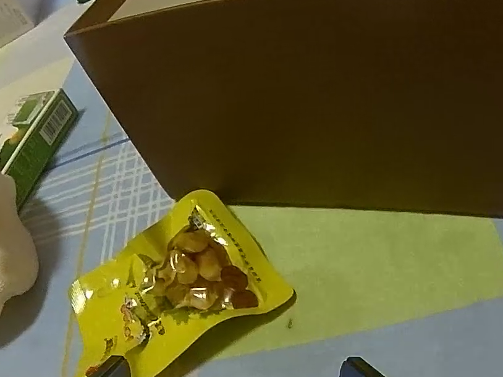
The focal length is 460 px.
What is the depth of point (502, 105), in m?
0.142
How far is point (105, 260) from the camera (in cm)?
26.2
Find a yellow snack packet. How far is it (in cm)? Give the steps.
Location: (196, 269)
Edges: (77, 370), (251, 236)
Size in the image = √((251 − 77)² + (370 − 236)²) = 220 px
Real size ≈ 11.1 cm
Distance = focal length × real size / size in the image = 460 × 11.1 / 220 = 23.2 cm
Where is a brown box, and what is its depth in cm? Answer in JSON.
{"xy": [433, 31], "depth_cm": 12.7}
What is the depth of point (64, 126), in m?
0.349
